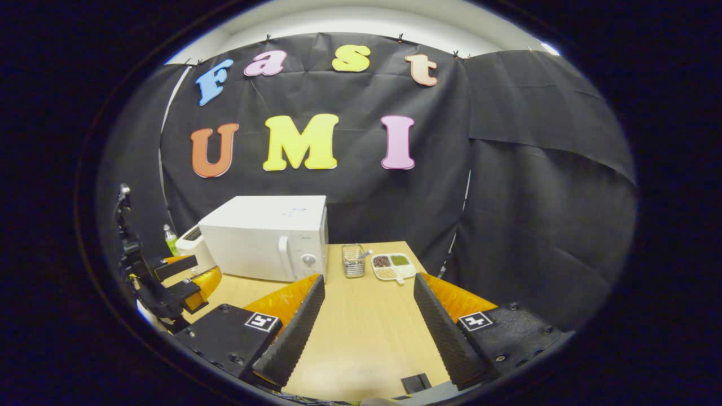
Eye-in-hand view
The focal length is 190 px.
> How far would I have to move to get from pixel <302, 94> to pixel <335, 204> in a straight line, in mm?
The distance is about 649 mm.
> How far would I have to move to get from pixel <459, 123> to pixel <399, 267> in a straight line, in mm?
The distance is about 895 mm.
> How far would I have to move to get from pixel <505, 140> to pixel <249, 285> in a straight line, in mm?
The distance is about 1263 mm.
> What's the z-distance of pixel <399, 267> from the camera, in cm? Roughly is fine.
Its depth is about 64 cm.
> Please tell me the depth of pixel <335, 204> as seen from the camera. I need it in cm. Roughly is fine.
Close to 86 cm.
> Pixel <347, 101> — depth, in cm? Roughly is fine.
Roughly 71 cm from the viewpoint.
